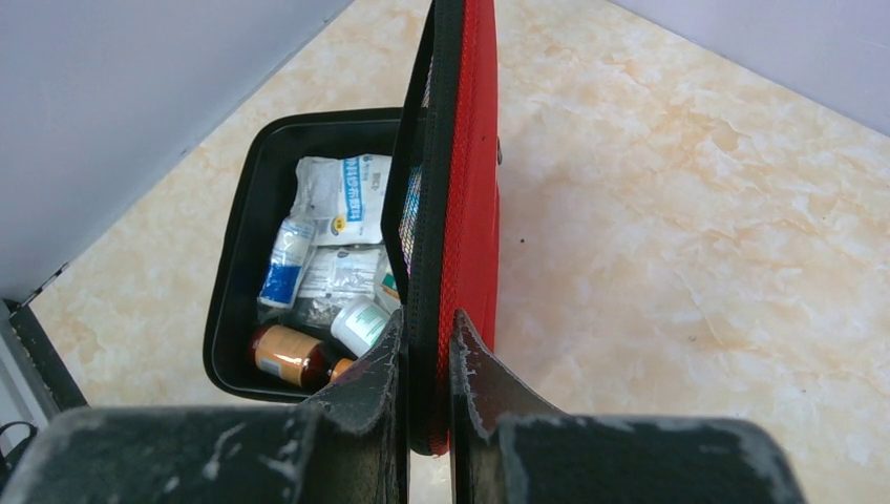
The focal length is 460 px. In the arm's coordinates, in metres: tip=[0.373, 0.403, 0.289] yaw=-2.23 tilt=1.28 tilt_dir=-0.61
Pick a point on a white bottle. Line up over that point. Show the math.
White bottle: pixel (360, 322)
Spot straight below the gripper: (433, 317)
Gap right in the image ≈ -0.101 m
Gap up in the image ≈ 0.058 m
Image right, in the arm's axes = (cos(yaw), sin(yaw)) = (cos(-2.23), sin(-2.23)) = (-0.612, -0.790)
Image up, in the arm's axes = (-sin(yaw), cos(yaw)) = (0.790, -0.612)
Move = gap right × image right + gap up × image up = -0.101 × (-0.612, -0.790) + 0.058 × (0.790, -0.612) = (0.108, 0.044) m
Goal = tip + move = (0.373, 0.403) + (0.108, 0.044) = (0.481, 0.447) m
Length of the move = √(0.108² + 0.044²) = 0.117 m
Lined up before the move (within 0.02 m)? 0.117 ≥ 0.02, so no
